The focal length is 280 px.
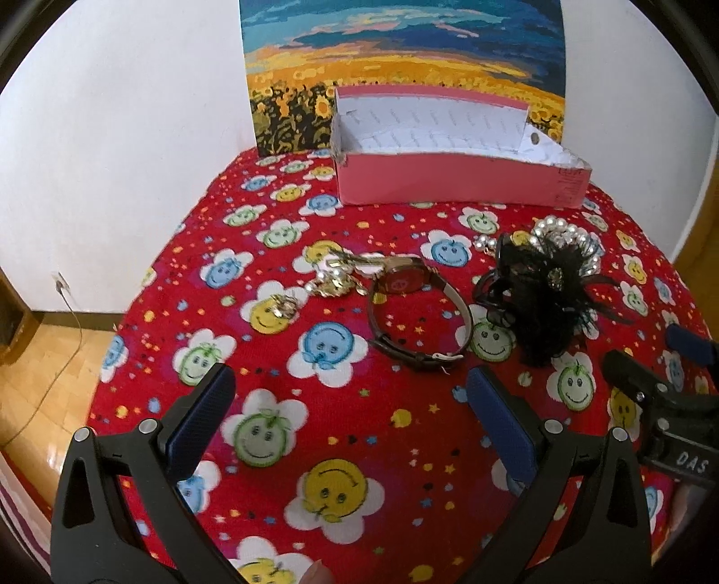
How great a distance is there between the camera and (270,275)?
18.2 centimetres

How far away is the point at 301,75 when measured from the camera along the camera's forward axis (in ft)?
0.96

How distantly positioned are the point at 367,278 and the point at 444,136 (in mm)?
288

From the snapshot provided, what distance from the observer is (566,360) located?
11.8cm

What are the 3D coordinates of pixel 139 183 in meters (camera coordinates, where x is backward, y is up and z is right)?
(-0.427, 0.221, -0.445)

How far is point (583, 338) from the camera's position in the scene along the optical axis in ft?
0.41

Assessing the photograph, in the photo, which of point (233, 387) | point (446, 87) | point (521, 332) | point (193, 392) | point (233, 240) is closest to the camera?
point (193, 392)

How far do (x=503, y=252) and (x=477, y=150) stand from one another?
29.3 cm

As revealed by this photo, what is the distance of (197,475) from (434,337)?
0.14m

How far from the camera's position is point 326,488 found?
0.306ft

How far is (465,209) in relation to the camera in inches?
8.82

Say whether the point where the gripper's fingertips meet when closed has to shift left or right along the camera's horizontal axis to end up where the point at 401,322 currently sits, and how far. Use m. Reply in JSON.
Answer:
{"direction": "right", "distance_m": 0.028}

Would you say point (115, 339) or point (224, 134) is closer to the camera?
point (115, 339)

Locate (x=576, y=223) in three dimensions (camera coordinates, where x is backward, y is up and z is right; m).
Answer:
(-0.207, 0.066, 0.230)

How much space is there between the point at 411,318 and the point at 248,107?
1.389 feet

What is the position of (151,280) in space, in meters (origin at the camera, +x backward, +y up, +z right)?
(-0.188, 0.006, -0.166)

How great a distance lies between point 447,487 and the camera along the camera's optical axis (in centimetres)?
8.8

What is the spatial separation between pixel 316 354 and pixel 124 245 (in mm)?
715

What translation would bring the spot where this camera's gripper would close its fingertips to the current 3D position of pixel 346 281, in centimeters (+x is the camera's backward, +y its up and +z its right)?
(-3.8, 3.9, -0.2)

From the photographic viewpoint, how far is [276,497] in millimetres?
90

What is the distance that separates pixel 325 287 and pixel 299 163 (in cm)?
22.6

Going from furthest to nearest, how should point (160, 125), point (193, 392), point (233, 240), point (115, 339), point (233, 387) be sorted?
point (160, 125)
point (233, 240)
point (115, 339)
point (233, 387)
point (193, 392)

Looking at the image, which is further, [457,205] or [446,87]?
[446,87]

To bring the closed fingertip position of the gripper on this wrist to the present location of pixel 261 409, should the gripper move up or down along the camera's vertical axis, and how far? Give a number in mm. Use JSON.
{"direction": "down", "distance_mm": 24}

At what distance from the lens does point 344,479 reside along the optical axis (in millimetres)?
96

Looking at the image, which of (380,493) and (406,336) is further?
(406,336)

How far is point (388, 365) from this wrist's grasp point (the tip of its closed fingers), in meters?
0.02
